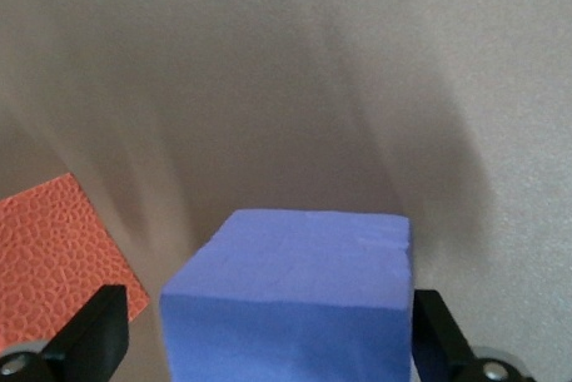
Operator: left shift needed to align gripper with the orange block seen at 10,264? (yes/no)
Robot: Yes
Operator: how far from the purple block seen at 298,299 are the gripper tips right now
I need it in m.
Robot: 0.060 m
